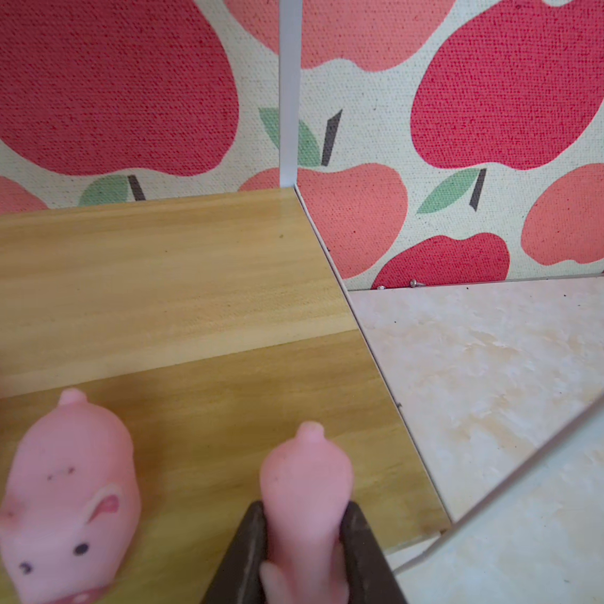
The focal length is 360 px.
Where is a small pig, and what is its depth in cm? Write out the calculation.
Position in the image: (64, 523)
Opposite edges: (11, 469), (125, 552)
Apparent size = sqrt((125 - 11)^2 + (552 - 469)^2) = 141 px
Physical size: about 3.6 cm
Distance = focal length * physical size / apparent size = 360 * 3.6 / 141 = 9.2 cm
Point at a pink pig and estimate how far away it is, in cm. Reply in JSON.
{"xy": [306, 469], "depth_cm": 8.7}
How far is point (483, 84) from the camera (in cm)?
31.1
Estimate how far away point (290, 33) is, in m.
0.182
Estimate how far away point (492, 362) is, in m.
0.362
